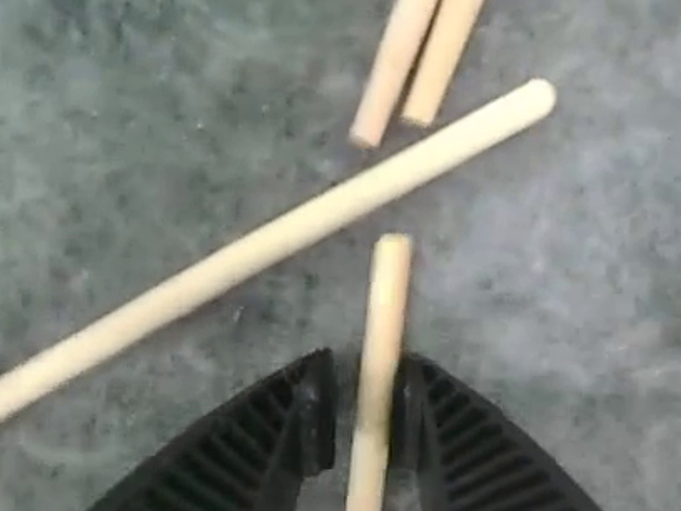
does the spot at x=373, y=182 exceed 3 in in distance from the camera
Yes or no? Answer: yes
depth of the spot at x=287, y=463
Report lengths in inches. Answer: 4.1 in
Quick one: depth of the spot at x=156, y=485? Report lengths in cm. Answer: 9.5 cm
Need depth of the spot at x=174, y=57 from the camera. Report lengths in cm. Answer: 11.5 cm
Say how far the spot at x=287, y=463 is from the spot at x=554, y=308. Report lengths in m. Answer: 0.047 m
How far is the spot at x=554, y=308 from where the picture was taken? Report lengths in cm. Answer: 11.7 cm
